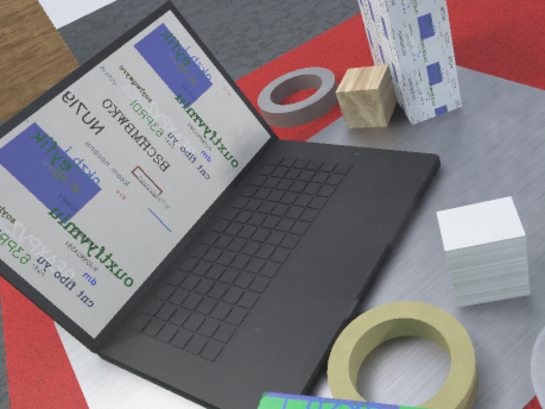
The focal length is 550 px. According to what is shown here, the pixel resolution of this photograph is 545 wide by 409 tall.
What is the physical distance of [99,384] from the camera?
0.516 metres

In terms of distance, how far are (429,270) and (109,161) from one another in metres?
0.330

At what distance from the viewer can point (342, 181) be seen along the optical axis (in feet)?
1.940

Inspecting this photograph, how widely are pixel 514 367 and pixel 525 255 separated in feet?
0.270

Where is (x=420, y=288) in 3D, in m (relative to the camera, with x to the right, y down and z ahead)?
(0.128, 0.072, 0.463)

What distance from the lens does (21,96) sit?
103.61 inches

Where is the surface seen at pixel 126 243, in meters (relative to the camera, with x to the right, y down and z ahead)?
(-0.145, 0.039, 0.565)

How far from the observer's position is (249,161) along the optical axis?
0.670 metres

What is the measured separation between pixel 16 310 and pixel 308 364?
1.251 feet

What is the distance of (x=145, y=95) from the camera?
0.602 metres

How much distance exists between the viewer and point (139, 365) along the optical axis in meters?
0.499

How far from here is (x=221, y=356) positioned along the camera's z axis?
473 mm

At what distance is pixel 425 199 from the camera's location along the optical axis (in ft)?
1.780
